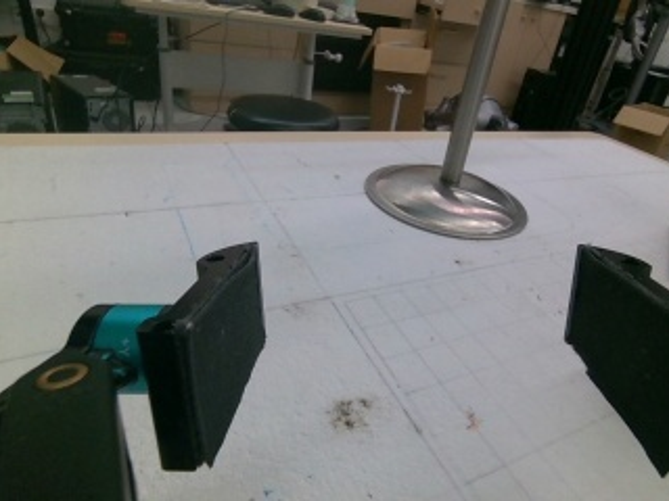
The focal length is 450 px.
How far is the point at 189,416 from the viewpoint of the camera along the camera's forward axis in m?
0.070

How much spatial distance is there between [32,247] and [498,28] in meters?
0.344

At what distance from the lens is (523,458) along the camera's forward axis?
0.613ft

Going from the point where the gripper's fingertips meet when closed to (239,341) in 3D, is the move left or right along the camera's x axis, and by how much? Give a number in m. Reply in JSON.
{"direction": "left", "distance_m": 0.037}

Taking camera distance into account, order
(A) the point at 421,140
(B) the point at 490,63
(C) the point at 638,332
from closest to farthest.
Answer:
(C) the point at 638,332
(B) the point at 490,63
(A) the point at 421,140

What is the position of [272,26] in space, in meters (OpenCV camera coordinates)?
(-0.203, -0.749, 1.518)

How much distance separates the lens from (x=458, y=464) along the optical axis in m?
0.182

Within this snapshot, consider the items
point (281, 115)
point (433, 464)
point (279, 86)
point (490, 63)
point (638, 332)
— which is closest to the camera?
point (638, 332)

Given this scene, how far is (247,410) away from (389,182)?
0.878 ft

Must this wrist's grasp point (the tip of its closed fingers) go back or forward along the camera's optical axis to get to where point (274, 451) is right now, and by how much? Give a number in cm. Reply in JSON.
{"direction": "forward", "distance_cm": 6.8}

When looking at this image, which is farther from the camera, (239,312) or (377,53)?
(377,53)

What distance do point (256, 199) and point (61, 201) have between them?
0.432ft

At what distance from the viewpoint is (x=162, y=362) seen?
0.068 meters

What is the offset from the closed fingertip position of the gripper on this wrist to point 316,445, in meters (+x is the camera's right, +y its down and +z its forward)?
(-0.027, 0.073, 0.072)

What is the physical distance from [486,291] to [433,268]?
3.8cm

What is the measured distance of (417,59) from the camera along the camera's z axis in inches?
83.29

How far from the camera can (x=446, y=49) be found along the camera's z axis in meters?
2.765

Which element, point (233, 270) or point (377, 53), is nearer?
point (233, 270)

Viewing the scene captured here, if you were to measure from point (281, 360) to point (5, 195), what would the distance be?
240 mm

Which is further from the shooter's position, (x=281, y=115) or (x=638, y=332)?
(x=281, y=115)

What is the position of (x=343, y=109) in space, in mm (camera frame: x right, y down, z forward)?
(56, -786, 2519)

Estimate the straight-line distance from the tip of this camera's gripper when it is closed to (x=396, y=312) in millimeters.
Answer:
155

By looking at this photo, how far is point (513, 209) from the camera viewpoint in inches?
15.73

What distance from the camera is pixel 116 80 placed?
245.2 centimetres

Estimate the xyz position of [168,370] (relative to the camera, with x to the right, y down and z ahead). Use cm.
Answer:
(-2.4, 1.8, 6.8)

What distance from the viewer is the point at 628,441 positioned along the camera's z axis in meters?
0.199

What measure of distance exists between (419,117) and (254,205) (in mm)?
2139
